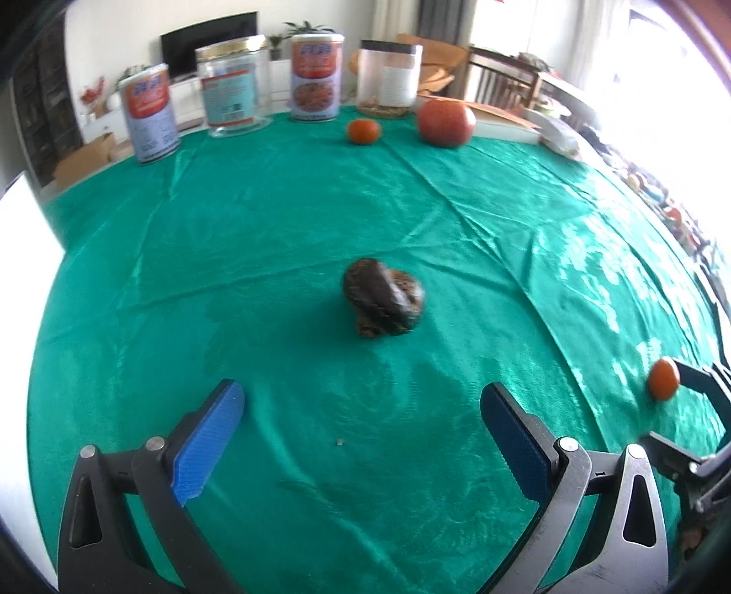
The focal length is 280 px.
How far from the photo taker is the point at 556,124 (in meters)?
0.35

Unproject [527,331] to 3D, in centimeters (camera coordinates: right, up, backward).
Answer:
(9.5, -1.7, -14.1)

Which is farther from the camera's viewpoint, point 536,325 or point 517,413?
point 536,325

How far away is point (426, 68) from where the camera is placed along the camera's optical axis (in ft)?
4.48

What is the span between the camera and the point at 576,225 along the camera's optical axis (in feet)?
0.72

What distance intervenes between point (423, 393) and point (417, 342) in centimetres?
2.6

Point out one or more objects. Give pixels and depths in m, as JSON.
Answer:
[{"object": "dark fruit", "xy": [384, 297], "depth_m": 0.114}]

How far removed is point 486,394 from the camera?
102 millimetres

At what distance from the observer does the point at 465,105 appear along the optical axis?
24.7cm

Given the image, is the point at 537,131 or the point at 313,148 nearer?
the point at 313,148

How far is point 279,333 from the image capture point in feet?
0.42

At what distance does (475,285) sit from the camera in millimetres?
158

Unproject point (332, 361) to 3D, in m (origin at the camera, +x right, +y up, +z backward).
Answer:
(-0.014, -0.026, -0.124)

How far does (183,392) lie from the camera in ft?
0.35

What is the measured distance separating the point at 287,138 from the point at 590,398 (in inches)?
13.84

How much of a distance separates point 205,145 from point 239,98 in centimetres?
7.0

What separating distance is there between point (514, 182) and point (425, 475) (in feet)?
0.94

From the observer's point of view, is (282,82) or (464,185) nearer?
(464,185)
